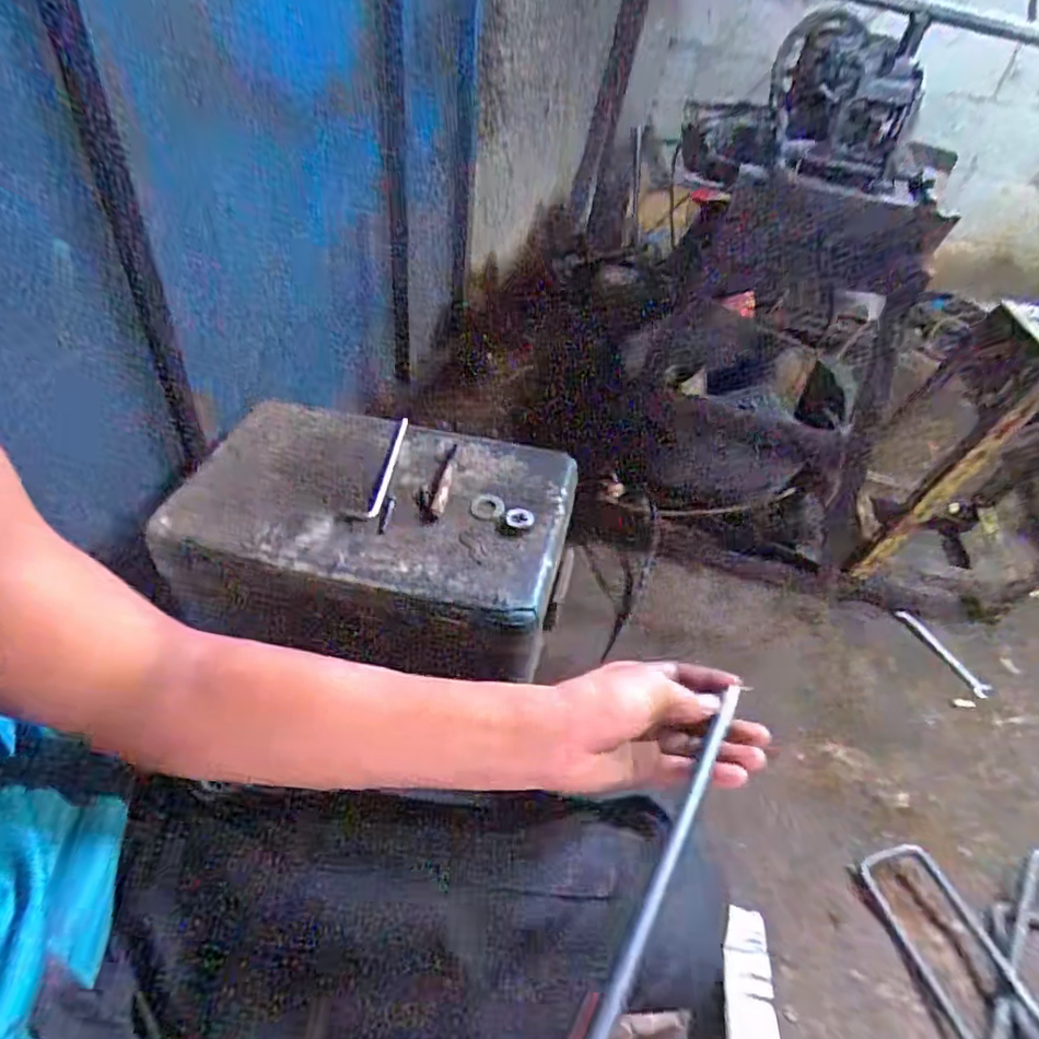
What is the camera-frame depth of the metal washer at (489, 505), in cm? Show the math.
Edges: (469, 508), (505, 508)
Real size across the view ≈ 4.7 cm
Apparent size = 505 - 469 = 36 px
Focal length ≈ 650 px
Distance from the camera = focal length × real size / apparent size = 650 × 4.7 / 36 = 84.9 cm
